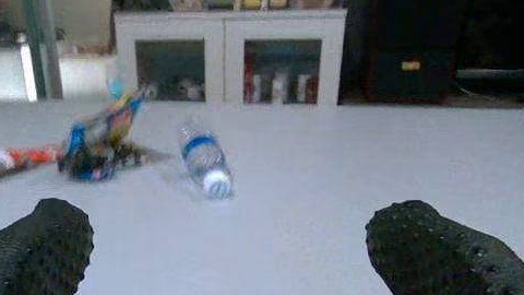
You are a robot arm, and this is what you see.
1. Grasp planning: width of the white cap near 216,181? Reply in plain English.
Just about 3.3 centimeters.
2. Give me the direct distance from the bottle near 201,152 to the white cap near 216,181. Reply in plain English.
It's about 7.0 centimeters.
